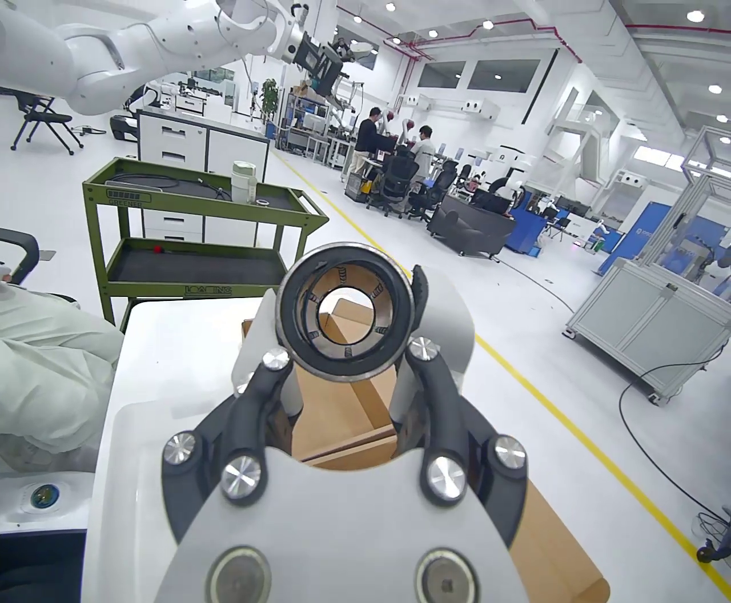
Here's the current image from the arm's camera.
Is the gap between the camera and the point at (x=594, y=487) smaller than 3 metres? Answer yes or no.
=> yes
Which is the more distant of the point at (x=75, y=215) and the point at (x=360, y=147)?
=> point at (x=360, y=147)
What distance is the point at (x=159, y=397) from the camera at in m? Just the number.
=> 0.48
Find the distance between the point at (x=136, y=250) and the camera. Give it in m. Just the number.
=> 1.10
